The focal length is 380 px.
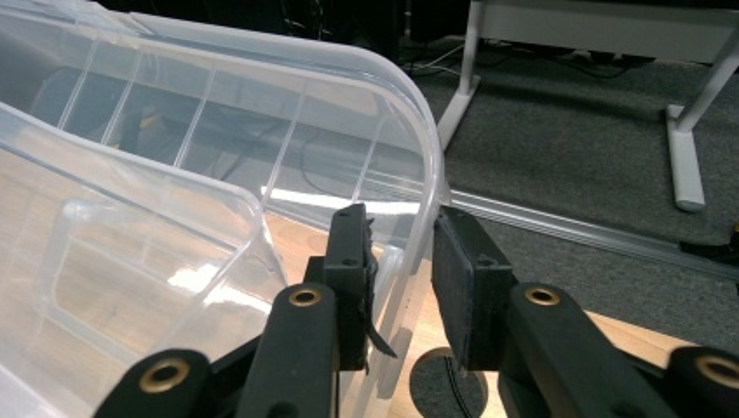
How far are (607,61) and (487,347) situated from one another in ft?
6.072

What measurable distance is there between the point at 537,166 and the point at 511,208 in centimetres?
21.2

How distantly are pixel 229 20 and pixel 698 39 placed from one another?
1456 mm

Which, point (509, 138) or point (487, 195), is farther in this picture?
point (509, 138)

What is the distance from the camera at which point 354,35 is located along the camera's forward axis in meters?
1.843

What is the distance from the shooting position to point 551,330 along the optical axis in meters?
0.062

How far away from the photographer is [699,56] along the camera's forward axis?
1134mm

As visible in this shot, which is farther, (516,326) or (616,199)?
(616,199)

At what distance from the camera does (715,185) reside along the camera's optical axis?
3.717ft

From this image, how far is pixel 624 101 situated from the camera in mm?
1413

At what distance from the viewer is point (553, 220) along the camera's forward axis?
110.3 cm

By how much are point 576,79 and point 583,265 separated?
35.28 inches

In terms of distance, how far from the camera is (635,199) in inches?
44.38

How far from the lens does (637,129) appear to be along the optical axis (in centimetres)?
131.5

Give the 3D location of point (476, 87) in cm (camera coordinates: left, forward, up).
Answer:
(-43.7, 153.2, 49.0)

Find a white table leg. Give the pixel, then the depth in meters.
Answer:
[684,157], 1.173 meters

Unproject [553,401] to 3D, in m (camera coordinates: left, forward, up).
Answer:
(-0.026, 0.054, -0.028)

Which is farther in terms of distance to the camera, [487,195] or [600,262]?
[487,195]
